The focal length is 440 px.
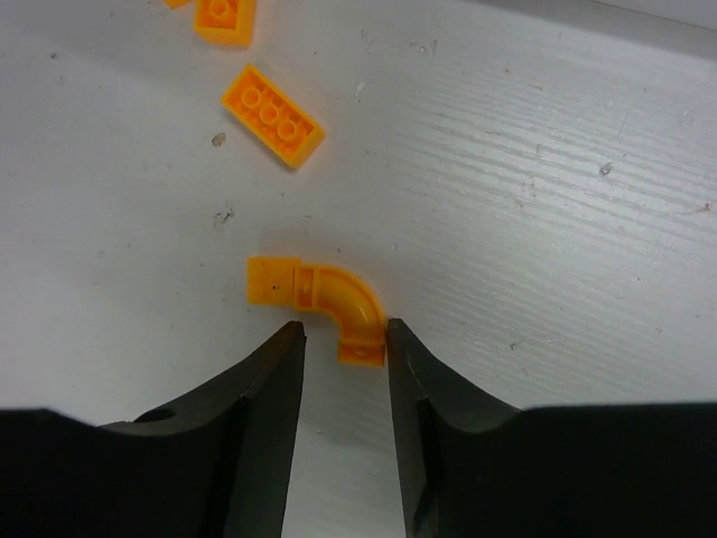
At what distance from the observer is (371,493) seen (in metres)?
0.159

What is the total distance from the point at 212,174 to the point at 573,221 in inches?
4.82

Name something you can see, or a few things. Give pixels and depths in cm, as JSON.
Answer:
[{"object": "orange elbow", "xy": [319, 308], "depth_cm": 15.1}]

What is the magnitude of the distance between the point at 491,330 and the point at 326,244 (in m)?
0.062

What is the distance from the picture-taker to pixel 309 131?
0.145 m

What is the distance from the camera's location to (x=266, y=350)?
11.4 centimetres

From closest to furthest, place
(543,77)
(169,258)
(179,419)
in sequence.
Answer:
(179,419) < (543,77) < (169,258)

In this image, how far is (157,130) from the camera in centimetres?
15.7

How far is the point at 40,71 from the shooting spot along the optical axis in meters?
0.160

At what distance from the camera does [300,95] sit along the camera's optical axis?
0.489 ft

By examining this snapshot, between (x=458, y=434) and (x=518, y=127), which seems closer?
(x=458, y=434)

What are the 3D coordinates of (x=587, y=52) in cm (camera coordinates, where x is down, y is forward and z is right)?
(-6.9, 13.6, 7.1)

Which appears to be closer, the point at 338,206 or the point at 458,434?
the point at 458,434

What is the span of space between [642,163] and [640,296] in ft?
0.138

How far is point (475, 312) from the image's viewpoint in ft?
0.485

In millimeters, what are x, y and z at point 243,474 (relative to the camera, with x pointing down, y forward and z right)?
(32, 71, -19)

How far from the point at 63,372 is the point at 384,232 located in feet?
0.445

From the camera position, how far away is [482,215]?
14.5 cm
